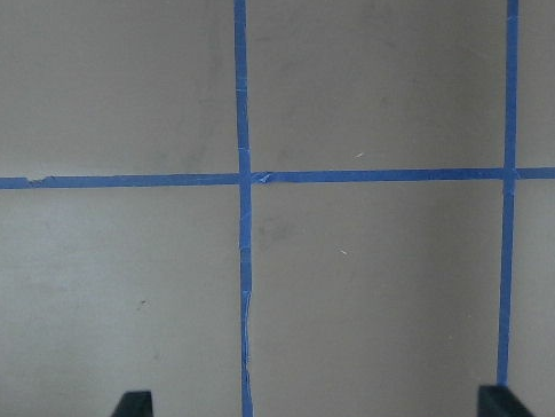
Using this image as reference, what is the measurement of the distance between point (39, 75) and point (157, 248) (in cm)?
17.7

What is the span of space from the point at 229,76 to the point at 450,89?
19.2 cm

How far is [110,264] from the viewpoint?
1.539ft

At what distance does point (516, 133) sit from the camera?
1.544ft

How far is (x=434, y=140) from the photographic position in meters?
0.468

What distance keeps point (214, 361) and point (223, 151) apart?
0.623 ft

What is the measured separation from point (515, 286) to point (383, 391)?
6.05 inches

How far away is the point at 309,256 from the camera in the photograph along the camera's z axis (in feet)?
1.560

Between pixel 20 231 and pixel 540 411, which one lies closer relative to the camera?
pixel 20 231

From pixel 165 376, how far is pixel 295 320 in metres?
0.129

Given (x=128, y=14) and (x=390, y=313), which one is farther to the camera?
(x=390, y=313)

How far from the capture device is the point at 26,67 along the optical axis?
0.447 meters

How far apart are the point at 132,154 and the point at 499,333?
14.54 inches

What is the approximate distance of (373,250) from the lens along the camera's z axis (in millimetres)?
477

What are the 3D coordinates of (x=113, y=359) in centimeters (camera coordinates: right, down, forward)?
(-14.8, 13.6, 47.9)

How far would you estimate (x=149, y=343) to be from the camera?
1.570 ft

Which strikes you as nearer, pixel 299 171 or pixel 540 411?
pixel 299 171

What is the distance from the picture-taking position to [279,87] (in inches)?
18.02

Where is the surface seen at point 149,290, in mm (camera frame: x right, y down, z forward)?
(-114, 73, 473)

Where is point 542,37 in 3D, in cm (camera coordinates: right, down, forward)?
(23.0, -14.8, 46.2)

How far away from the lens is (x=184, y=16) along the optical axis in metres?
0.448
